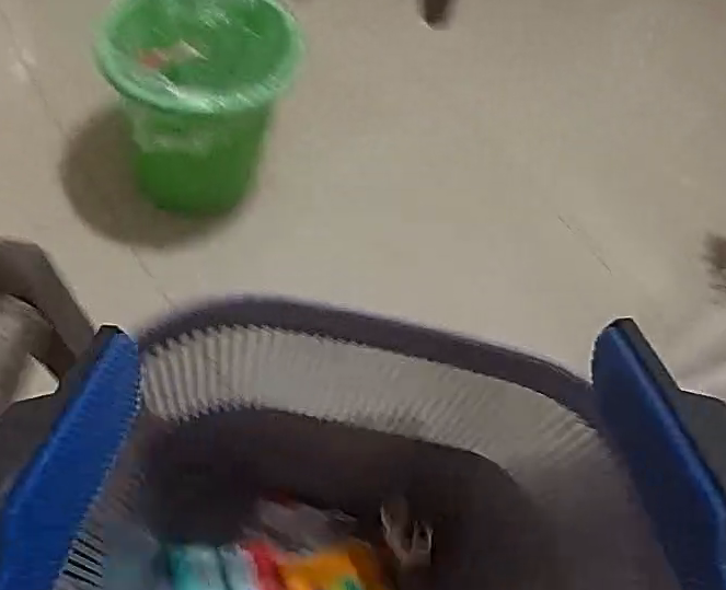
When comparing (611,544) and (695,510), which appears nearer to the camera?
(695,510)

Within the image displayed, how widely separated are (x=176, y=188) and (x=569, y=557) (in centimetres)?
69.5

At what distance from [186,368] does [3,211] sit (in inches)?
28.61

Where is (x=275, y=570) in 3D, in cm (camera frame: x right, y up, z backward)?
(-6.0, -19.7, -44.5)

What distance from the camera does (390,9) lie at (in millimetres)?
1251

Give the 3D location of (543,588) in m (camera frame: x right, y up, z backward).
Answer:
(0.100, -0.172, -0.351)

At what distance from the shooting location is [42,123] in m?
0.948

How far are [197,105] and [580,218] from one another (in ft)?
2.188

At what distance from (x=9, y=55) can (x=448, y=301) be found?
0.841 m

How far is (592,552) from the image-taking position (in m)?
0.308

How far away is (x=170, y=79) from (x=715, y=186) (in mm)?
1025

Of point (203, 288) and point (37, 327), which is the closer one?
point (37, 327)

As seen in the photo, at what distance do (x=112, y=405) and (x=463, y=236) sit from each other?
3.050 ft

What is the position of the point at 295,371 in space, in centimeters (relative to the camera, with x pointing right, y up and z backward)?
(-3.2, -3.7, -31.9)

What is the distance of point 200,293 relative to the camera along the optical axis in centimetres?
87.5

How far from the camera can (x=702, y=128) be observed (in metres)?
1.274

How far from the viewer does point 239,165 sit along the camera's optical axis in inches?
33.47

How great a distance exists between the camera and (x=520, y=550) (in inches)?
15.04

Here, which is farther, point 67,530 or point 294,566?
point 294,566

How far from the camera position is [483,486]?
382 mm

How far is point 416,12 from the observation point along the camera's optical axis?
126.4cm

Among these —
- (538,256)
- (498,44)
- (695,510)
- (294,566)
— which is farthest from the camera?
(498,44)

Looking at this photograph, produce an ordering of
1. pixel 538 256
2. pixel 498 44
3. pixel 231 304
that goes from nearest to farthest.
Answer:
pixel 231 304 → pixel 538 256 → pixel 498 44
